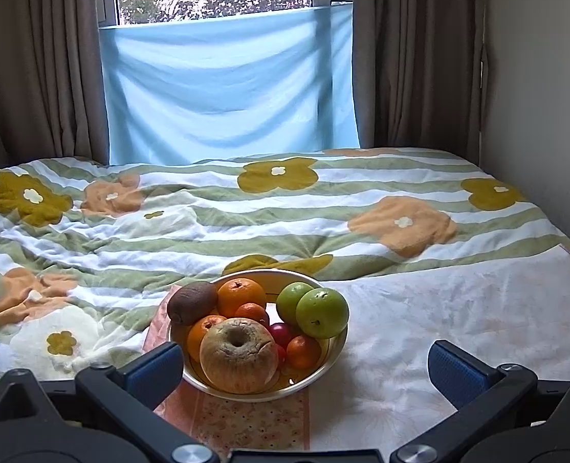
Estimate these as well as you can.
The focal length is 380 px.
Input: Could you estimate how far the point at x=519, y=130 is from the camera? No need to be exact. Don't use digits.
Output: one hundred twenty-one centimetres
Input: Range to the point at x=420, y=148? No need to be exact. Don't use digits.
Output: one hundred forty-eight centimetres
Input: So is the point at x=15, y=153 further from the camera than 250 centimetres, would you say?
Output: no
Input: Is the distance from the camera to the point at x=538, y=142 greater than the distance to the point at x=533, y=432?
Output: yes
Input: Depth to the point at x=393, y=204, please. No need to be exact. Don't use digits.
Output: one hundred seven centimetres
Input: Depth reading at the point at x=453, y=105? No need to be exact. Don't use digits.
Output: one hundred fifty centimetres
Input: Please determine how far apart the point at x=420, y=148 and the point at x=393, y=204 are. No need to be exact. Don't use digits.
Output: fifty-five centimetres
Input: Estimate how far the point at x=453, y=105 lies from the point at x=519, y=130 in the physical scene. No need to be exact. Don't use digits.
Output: thirty-seven centimetres
